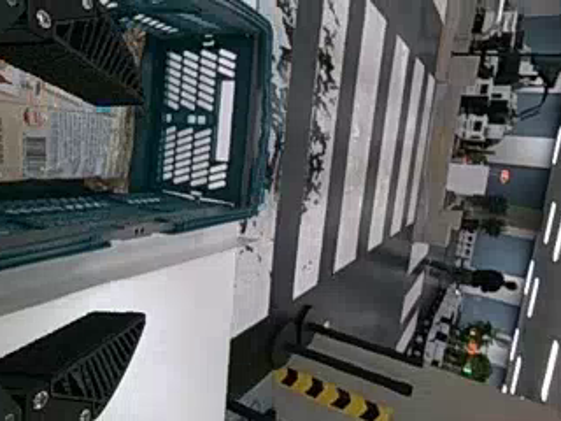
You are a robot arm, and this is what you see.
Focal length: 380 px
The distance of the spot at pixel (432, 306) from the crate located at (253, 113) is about 11.1m.
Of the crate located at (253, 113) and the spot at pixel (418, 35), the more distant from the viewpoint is the spot at pixel (418, 35).
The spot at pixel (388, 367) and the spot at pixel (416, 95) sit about 3.4m from each other.
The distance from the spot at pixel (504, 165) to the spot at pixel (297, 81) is 14.1m.
